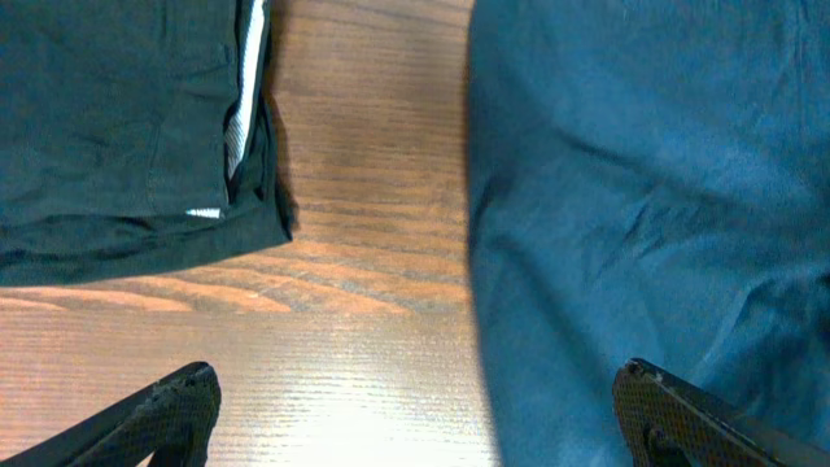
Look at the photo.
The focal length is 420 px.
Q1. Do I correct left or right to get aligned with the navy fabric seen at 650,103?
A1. right

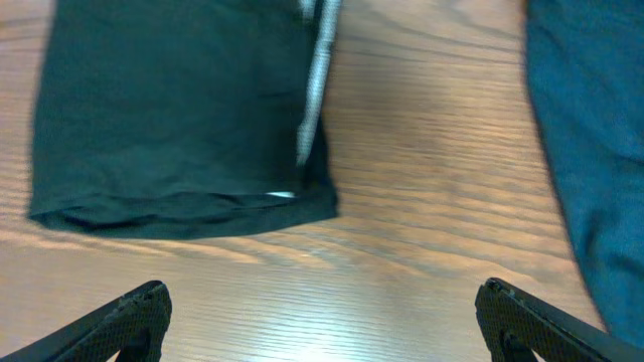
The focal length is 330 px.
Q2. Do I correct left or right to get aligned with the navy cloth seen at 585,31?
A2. right

